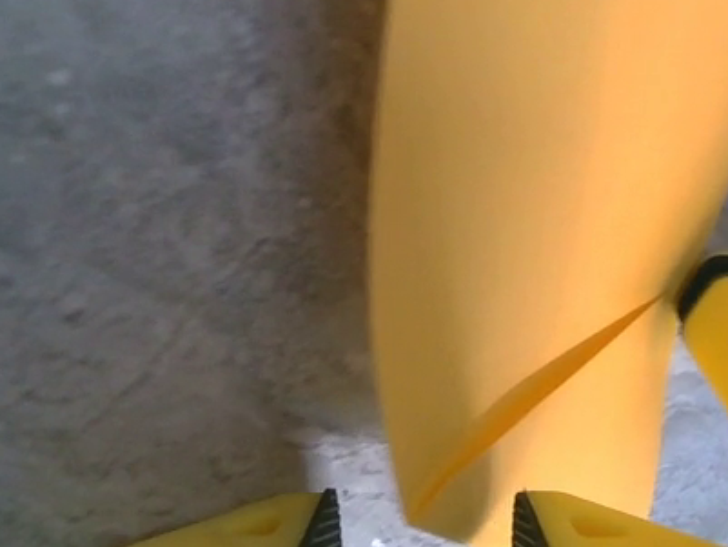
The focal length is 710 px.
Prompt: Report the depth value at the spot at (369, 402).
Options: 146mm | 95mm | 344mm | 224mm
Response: 95mm

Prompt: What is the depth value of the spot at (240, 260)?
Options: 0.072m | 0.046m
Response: 0.072m

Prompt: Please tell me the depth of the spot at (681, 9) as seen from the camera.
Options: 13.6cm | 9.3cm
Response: 9.3cm

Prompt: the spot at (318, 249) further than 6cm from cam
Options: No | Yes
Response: Yes

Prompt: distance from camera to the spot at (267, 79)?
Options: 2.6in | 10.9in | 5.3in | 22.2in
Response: 2.6in

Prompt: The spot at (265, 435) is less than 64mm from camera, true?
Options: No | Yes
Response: No

